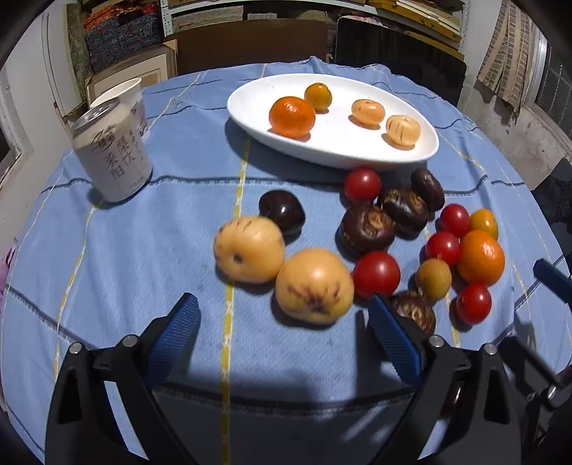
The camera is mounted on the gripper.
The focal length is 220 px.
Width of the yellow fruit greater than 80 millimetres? no
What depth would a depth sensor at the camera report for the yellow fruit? 96 millimetres
